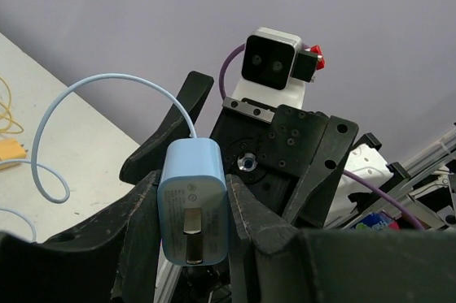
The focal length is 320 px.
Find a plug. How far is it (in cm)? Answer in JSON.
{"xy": [192, 194], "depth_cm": 12.3}
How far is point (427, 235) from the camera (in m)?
0.034
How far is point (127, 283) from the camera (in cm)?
8.2
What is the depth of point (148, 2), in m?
0.680
